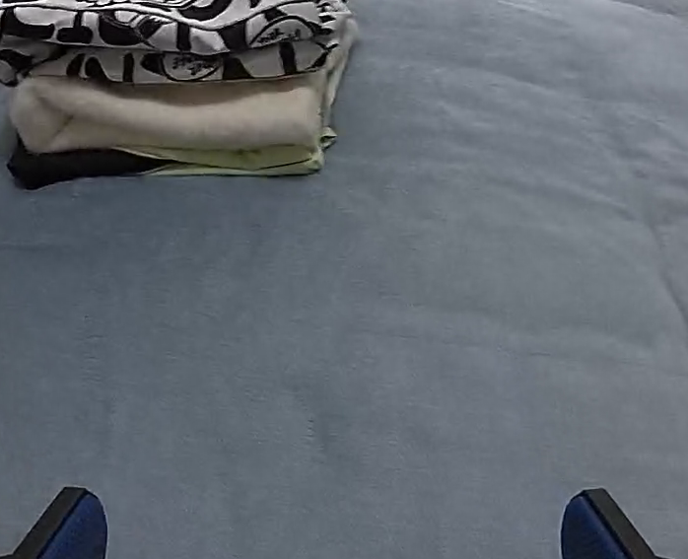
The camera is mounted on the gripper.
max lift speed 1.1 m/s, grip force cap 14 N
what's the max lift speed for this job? 1.1 m/s
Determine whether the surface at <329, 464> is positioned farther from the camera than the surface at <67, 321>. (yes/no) No.
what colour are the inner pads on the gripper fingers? dark blue
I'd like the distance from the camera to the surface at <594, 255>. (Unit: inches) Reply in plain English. 16.7 inches, roughly.
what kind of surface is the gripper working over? A soft, slightly wrinkled fabric surface, possibly a bed or a blanket.
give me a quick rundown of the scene There's a neat stack of folded fabric items at the upper left, and the rest of the surface is empty. The two gripper tips show at the bottom left and bottom right corners, with nothing between them.
